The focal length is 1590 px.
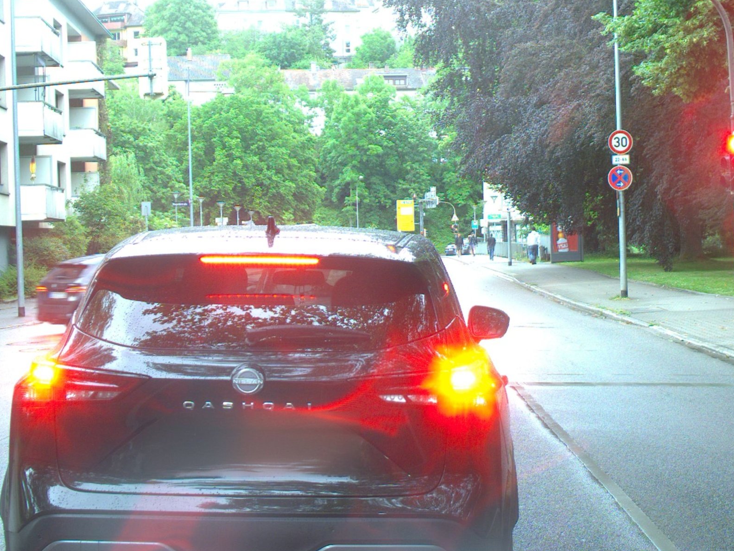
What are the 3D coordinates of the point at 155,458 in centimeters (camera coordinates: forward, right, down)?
(515, -69, 59)

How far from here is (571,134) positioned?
167 ft

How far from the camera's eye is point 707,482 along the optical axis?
416 inches

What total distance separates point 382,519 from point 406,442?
0.87ft

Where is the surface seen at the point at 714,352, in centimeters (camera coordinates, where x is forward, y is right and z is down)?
(2245, 493, 109)

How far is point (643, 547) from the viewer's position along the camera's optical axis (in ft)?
27.0

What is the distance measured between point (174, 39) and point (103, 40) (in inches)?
1310

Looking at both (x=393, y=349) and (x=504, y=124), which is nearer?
(x=393, y=349)

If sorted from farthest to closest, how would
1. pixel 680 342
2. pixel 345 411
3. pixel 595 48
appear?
pixel 595 48 > pixel 680 342 > pixel 345 411

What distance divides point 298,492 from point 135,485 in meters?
0.54

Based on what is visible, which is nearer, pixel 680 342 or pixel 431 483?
pixel 431 483

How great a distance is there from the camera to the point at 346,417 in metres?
5.17

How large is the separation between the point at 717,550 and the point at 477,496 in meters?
3.39

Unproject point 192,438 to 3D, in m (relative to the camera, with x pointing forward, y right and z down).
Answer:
(5.15, -0.56, 0.52)

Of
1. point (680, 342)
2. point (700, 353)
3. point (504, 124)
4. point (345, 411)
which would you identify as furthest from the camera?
point (504, 124)

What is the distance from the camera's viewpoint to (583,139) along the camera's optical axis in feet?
175

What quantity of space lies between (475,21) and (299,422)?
190 feet

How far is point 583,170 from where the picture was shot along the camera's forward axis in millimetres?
57270

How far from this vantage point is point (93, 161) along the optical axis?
70141mm

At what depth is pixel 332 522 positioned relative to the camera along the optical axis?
508 cm

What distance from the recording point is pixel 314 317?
17.0 ft

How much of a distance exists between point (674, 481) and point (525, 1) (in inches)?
2156

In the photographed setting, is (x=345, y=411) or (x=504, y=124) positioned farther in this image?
(x=504, y=124)
